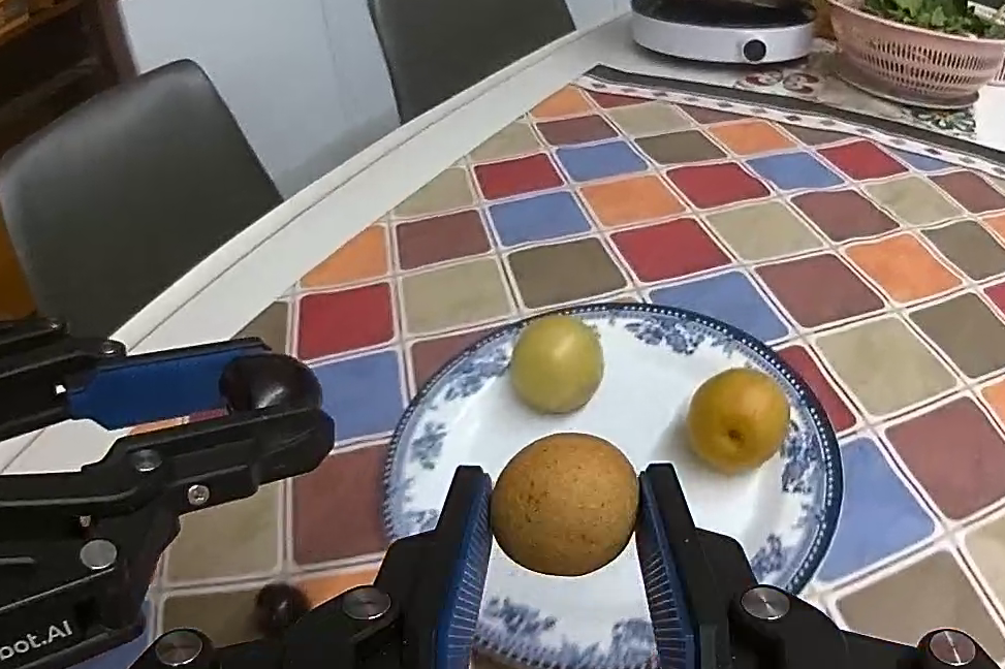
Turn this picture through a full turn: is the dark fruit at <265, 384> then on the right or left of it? Left.
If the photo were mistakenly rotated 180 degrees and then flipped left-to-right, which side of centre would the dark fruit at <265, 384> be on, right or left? Left.
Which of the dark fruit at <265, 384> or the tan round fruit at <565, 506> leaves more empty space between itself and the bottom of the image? The dark fruit.
